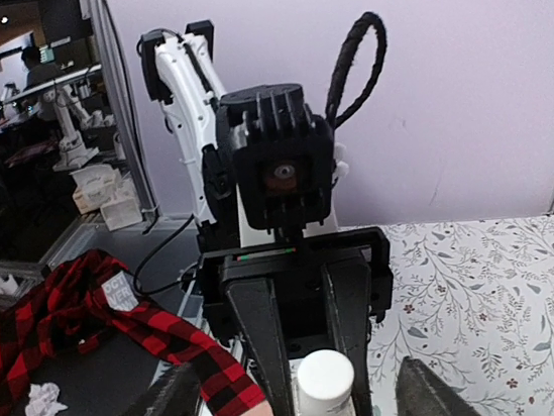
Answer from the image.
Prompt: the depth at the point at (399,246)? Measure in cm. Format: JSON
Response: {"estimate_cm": 64.1}

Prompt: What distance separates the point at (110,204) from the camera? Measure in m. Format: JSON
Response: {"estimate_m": 0.777}

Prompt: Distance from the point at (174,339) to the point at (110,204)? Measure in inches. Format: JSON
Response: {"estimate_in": 17.7}

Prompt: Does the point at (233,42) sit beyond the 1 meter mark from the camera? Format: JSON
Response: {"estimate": false}

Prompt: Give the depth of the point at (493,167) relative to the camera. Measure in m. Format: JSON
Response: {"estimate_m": 0.668}

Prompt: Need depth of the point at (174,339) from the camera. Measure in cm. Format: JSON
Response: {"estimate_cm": 46.5}

